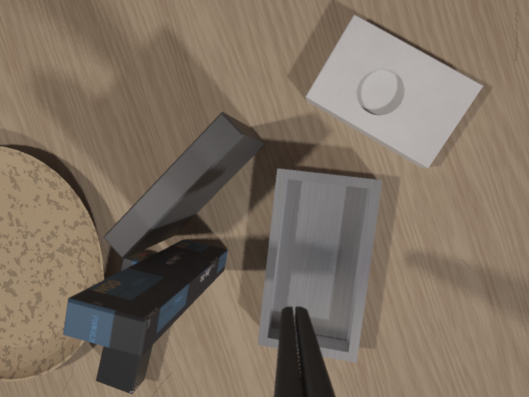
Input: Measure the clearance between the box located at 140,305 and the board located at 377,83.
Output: 3.4 in
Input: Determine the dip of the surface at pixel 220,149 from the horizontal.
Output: 1 degree
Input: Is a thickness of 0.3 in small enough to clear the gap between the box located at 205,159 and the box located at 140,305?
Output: Nope
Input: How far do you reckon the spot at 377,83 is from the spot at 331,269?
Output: 3.6 in
